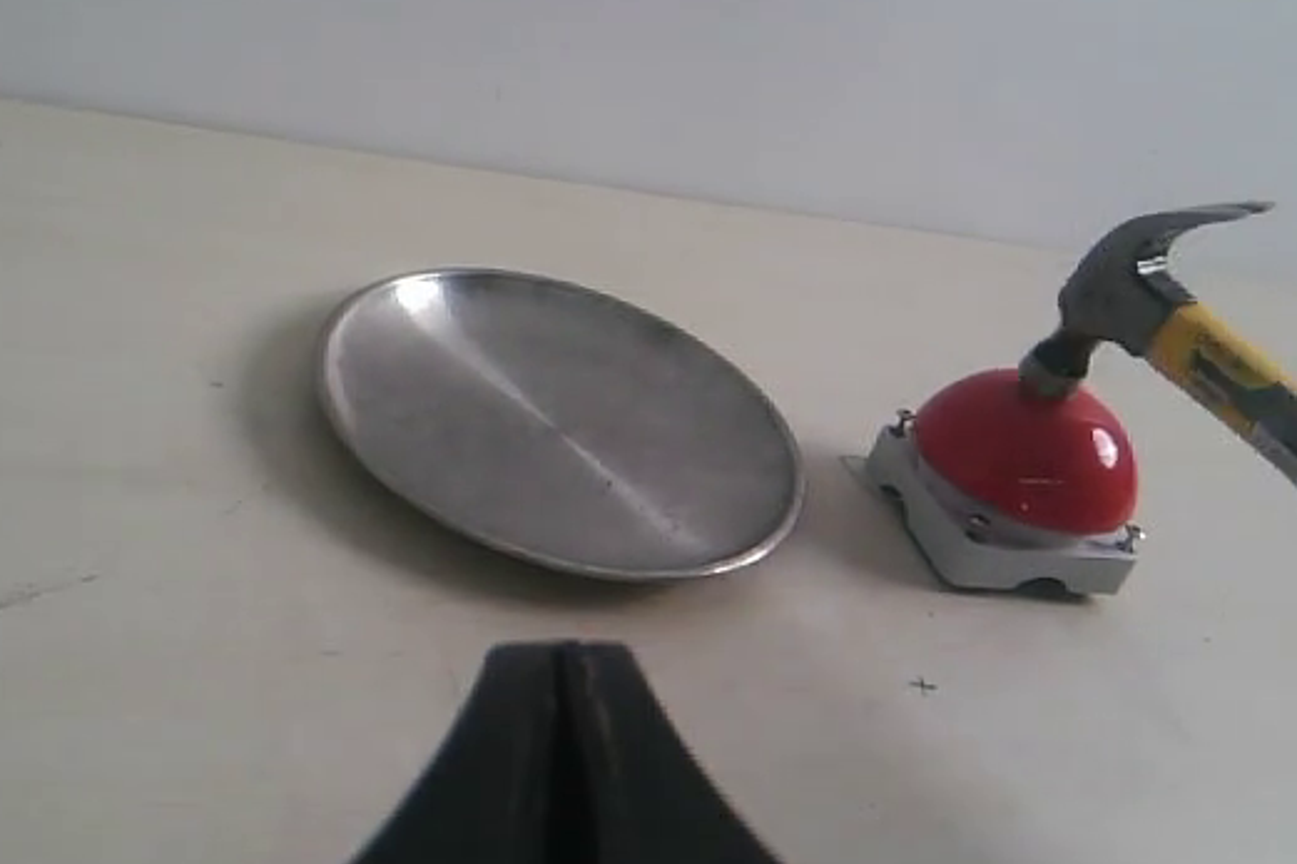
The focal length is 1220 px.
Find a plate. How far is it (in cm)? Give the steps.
Position in the image: (541, 412)
Opposite edges: (321, 339), (797, 509)
Size in the image = sqrt((797 - 321)**2 + (509 - 339)**2) = 505 px
True size ~ 19.7 cm
Distance = focal length * true size / size in the image = 1220 * 19.7 / 505 = 47.6 cm
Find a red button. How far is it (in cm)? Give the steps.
Position in the image: (1049, 461)
Opposite edges: (1010, 517), (1043, 399)
Size in the image = sqrt((1043 - 1010)**2 + (517 - 399)**2) = 123 px
True size ~ 4.9 cm
Distance = focal length * true size / size in the image = 1220 * 4.9 / 123 = 48.6 cm
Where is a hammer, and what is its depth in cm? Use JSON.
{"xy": [1121, 297], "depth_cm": 42.5}
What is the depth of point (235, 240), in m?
0.563
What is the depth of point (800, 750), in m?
0.392
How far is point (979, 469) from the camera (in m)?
0.490
